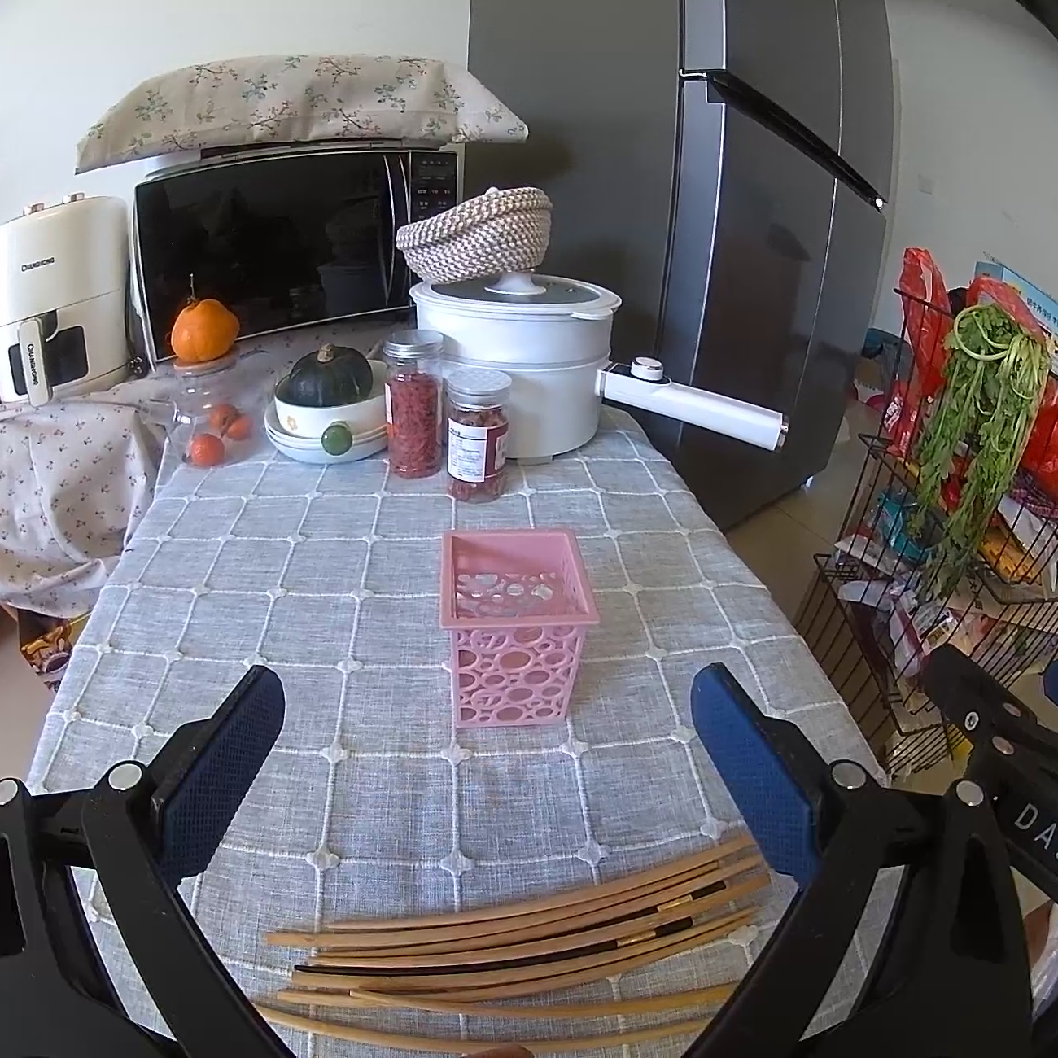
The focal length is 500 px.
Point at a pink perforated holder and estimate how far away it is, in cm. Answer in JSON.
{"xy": [501, 618], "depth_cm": 24.5}
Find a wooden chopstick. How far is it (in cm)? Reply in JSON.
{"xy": [619, 931], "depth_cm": 18.6}
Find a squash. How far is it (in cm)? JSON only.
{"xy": [334, 376], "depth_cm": 52.3}
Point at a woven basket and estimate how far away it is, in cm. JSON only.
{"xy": [492, 233], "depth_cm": 44.5}
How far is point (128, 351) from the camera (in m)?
0.57
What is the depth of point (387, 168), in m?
0.54
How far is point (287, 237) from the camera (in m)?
0.54
